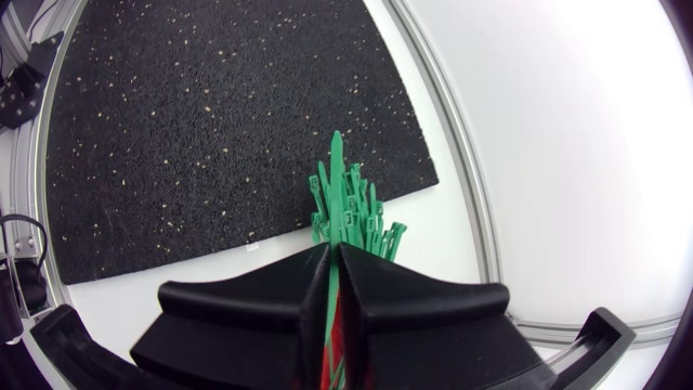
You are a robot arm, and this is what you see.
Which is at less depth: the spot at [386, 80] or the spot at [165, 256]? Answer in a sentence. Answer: Looking at the spot at [386, 80] and the spot at [165, 256], the camera sits closer to the spot at [165, 256].
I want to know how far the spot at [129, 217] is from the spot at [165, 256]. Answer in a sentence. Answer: The Euclidean distance from the spot at [129, 217] to the spot at [165, 256] measures 6.1 cm.
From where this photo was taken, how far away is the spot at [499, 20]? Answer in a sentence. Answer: Relative to the camera, the spot at [499, 20] sits at a depth of 30.1 cm.
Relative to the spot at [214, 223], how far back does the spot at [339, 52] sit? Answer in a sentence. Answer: The spot at [339, 52] sits deeper in the scene than the spot at [214, 223], by 12.1 cm.
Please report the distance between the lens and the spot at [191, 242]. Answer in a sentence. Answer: The z-distance from the camera to the spot at [191, 242] is 22.5 cm.
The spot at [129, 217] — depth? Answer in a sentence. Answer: The distance from the camera to the spot at [129, 217] comes out to 19.7 cm.
